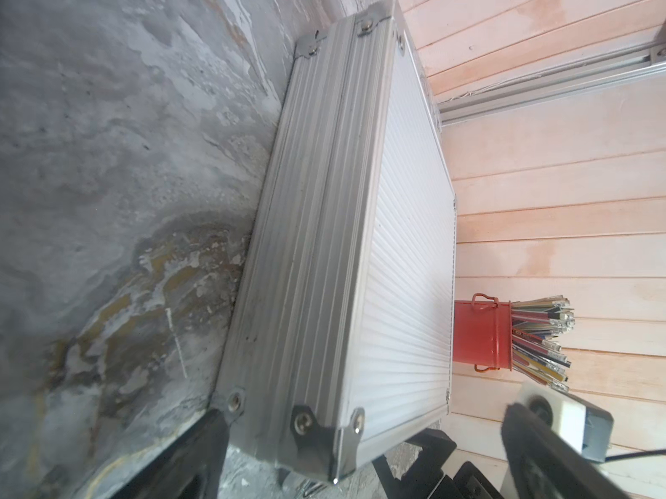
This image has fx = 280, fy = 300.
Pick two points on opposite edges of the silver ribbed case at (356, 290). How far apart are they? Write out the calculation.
Real span: about 21.4 cm
Opposite edges: (312, 478), (414, 51)
Span in the image = sqrt((414 - 312)^2 + (478 - 51)^2) = 439 px
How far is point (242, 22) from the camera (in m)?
0.137
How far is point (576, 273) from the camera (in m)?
0.504
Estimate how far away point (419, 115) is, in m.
0.198
